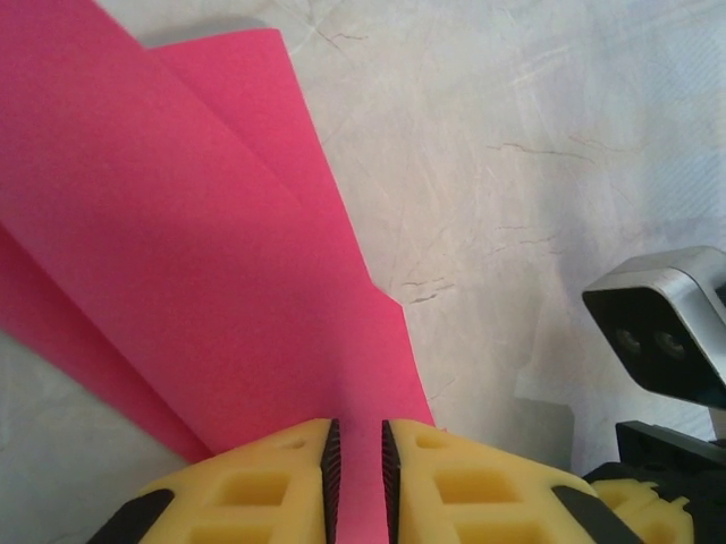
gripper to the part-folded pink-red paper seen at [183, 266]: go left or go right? left
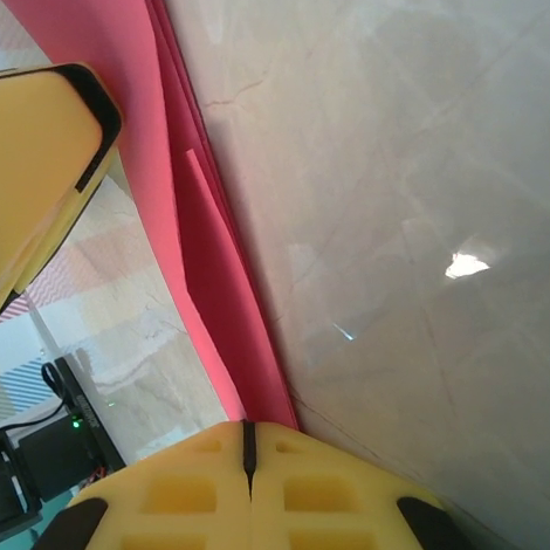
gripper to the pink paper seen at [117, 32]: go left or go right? left
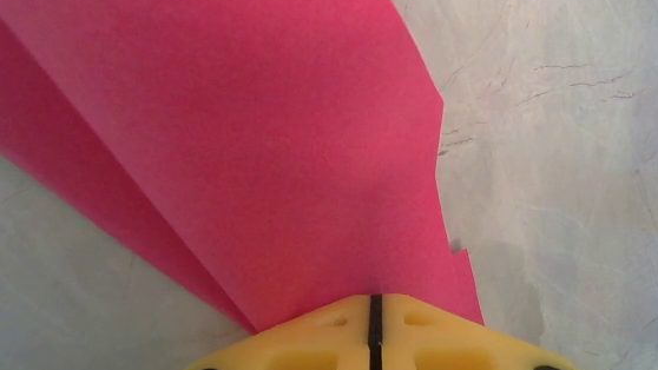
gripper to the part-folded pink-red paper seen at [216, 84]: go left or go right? left
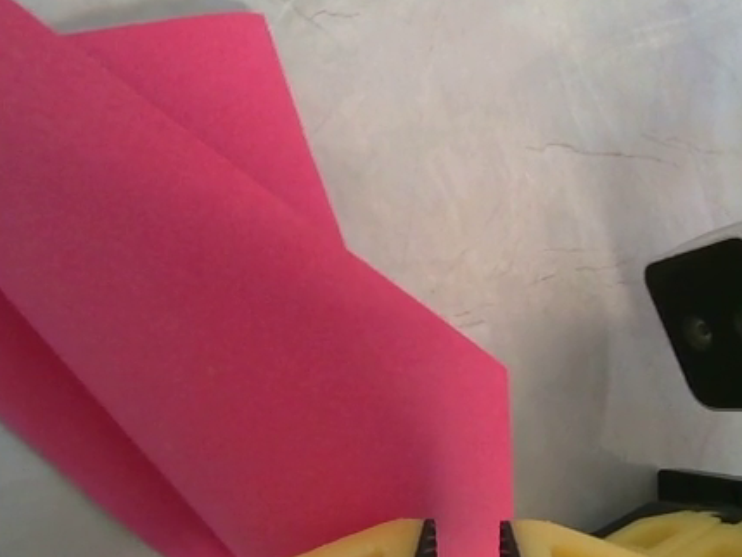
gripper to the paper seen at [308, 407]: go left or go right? left
